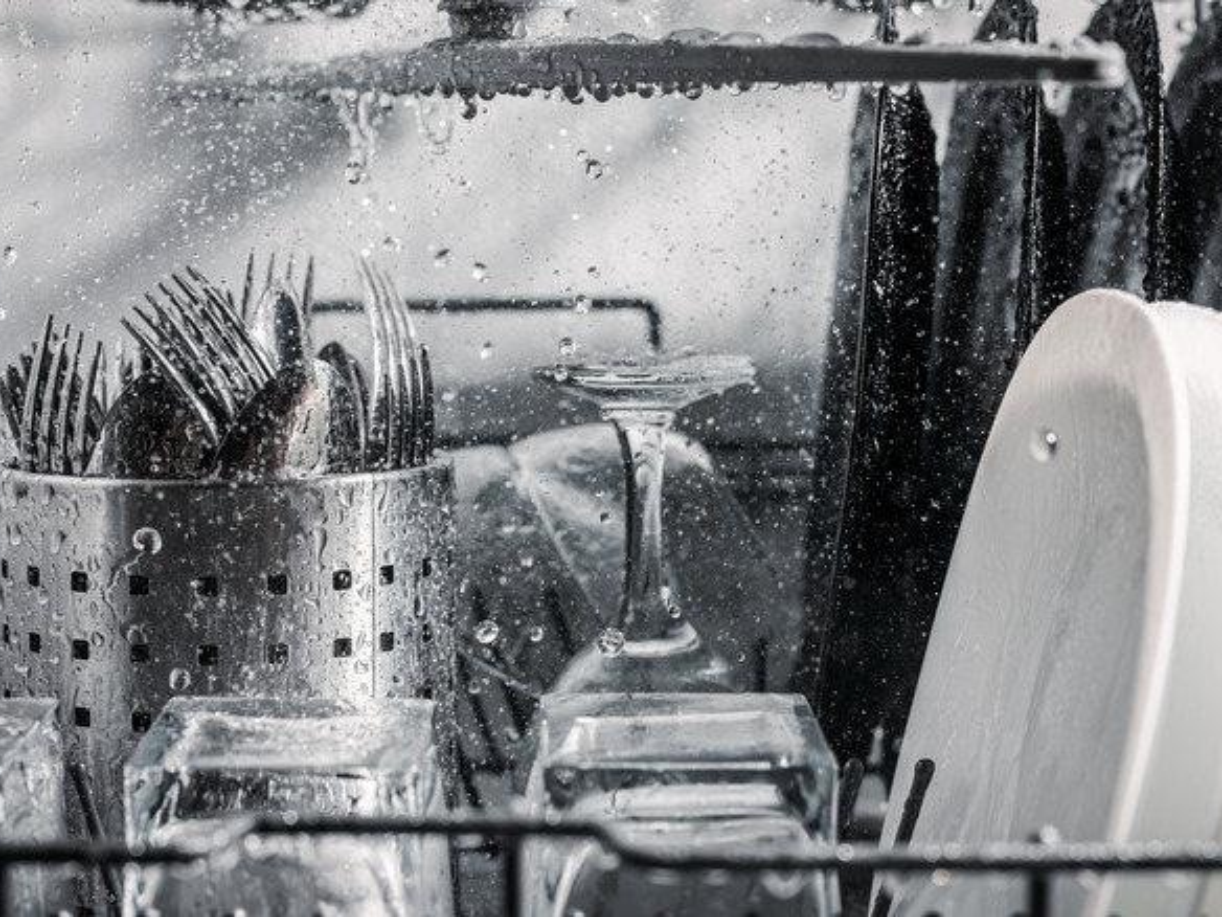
Query: Taking depth into account, what's the distance between the wine glass at [645, 576] and the cutlery basket at [216, 597]? Roughly is fine.
Result: Measured in 3D, the distance from the wine glass at [645, 576] to the cutlery basket at [216, 597] is 14 centimetres.
Query: Taking depth into account, what's the distance between the fork at [396, 379] and the spot at pixel [524, 220]? Roughly is fine.
Result: Measured in 3D, the distance from the fork at [396, 379] to the spot at pixel [524, 220] is 16 centimetres.
Query: Taking depth into account, what's the distance between the spot at pixel [748, 426] and the spoon at [296, 428]? Roughly is fine.
Result: Measured in 3D, the distance from the spot at pixel [748, 426] to the spoon at [296, 428] is 22 centimetres.
Query: Taking depth into account, what's the distance between the spot at pixel [647, 673] and the spot at pixel [317, 34]? Roughly is fine.
Result: Measured in 3D, the distance from the spot at pixel [647, 673] to the spot at pixel [317, 34] is 24 centimetres.
Query: If I'm looking through this camera, how far away is the fork at [396, 379]? Roughly is fine.
Result: Along the camera's viewing axis, the fork at [396, 379] is 70 centimetres out.
Query: depth of the spoon at [296, 428]
Roughly is fine.
Result: Relative to the camera, the spoon at [296, 428] sits at a depth of 68 centimetres.
Query: the depth at the wine glass at [645, 576]? Roughly is fine.
Result: The distance between the lens and the wine glass at [645, 576] is 76 centimetres.
Query: Estimate depth: the cutlery basket at [216, 597]. Roughly is fine.
Result: In this image, the depth of the cutlery basket at [216, 597] is roughly 68 centimetres.
